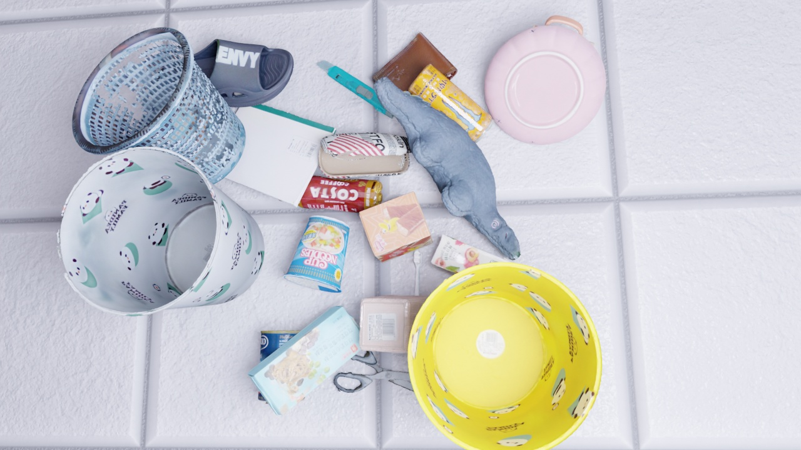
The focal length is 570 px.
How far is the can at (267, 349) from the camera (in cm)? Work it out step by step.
Endpoints: (291, 330), (258, 399)
Actual span: about 12.3 cm
Apparent span = sqrt((291 - 258)^2 + (399 - 330)^2) = 76 px
Distance = focal length * actual span / apparent span = 570 * 12.3 / 76 = 92.2 cm
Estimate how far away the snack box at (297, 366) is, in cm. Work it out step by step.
Endpoints: (262, 395), (355, 322)
Actual span: about 18.2 cm
Apparent span = sqrt((355 - 262)^2 + (395 - 322)^2) = 118 px
Distance = focal length * actual span / apparent span = 570 * 18.2 / 118 = 87.9 cm
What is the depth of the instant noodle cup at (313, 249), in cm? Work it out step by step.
Endpoints: (330, 217), (312, 288)
Actual span: about 12.1 cm
Apparent span = sqrt((330 - 312)^2 + (288 - 217)^2) = 73 px
Distance = focal length * actual span / apparent span = 570 * 12.1 / 73 = 94.5 cm
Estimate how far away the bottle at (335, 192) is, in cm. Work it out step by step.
Endpoints: (304, 192), (382, 197)
Actual span: about 13.2 cm
Apparent span = sqrt((382 - 304)^2 + (197 - 192)^2) = 78 px
Distance = focal length * actual span / apparent span = 570 * 13.2 / 78 = 96.5 cm
